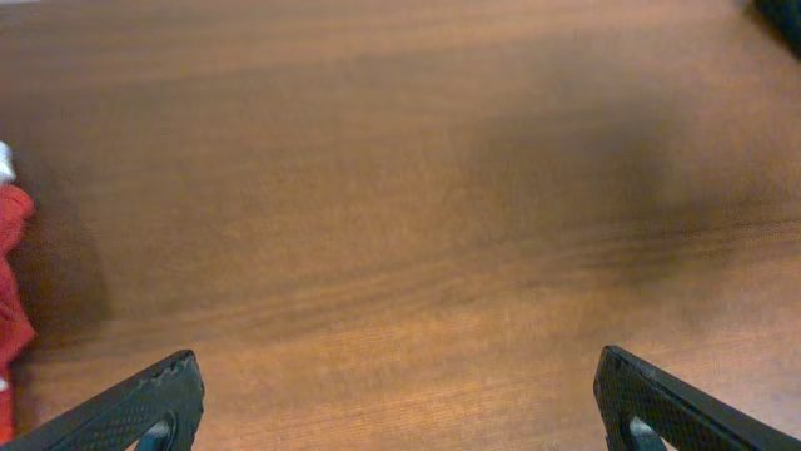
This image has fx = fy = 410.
How far must the arm move sideways so the gripper is aligned with the red cloth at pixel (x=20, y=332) (meters)? Answer in JSON. Use signs: + is right.
=> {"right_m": -0.264}
How far past the fingertips, in the pointing direction, is the red cloth (meters)? Answer in JSON.
=> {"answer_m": 0.146}
